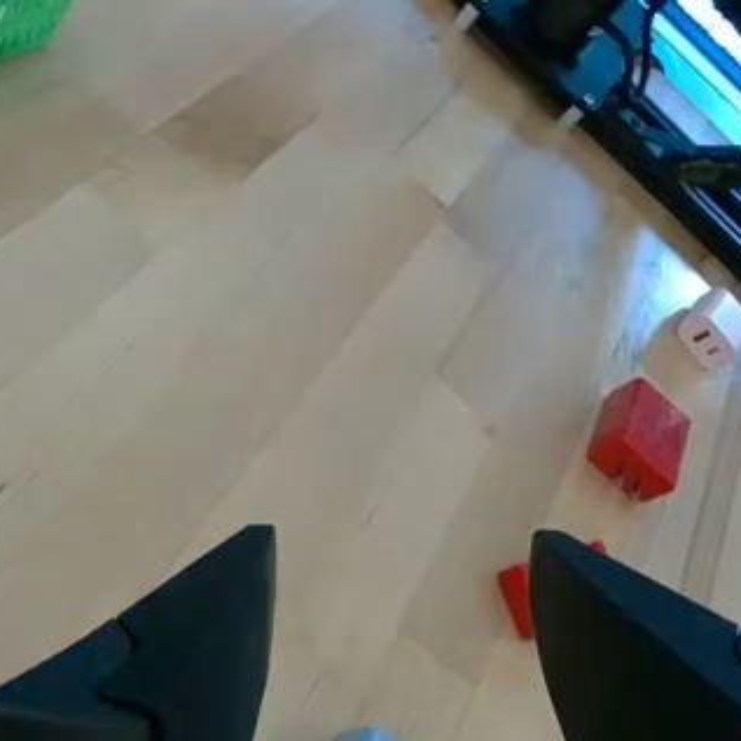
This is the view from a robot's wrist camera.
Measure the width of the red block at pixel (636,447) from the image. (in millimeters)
about 57 mm
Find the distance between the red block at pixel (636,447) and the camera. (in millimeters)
about 412 mm
